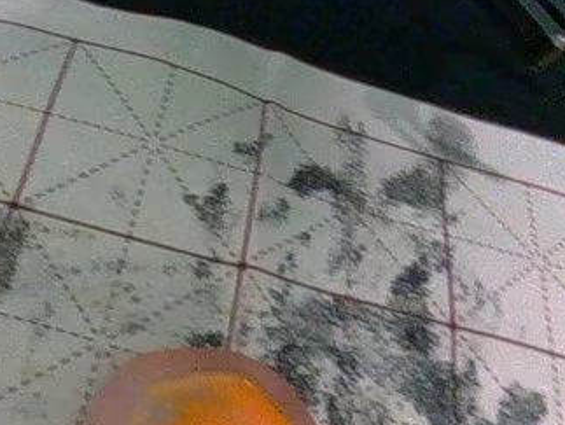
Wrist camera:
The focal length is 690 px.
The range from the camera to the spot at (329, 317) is 29.7 centimetres.
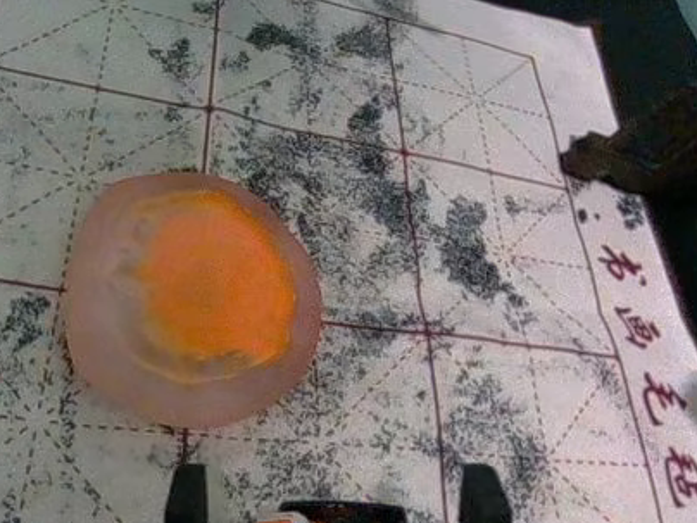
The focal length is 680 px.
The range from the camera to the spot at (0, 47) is 28.4 centimetres.
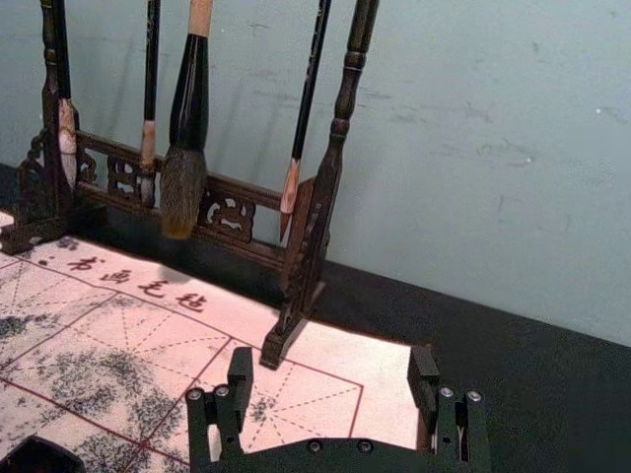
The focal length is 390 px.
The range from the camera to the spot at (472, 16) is 32.9 centimetres.
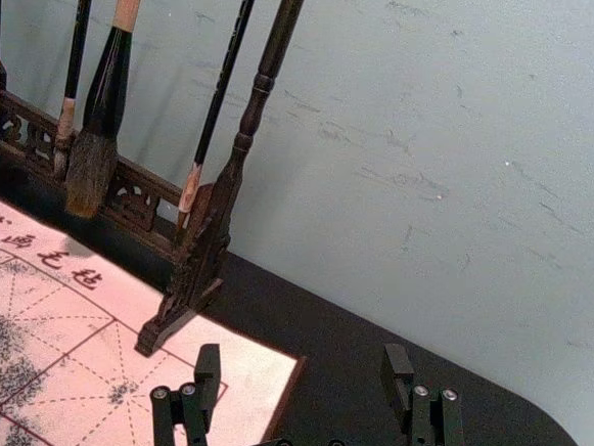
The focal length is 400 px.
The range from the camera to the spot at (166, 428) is 12.3 centimetres.
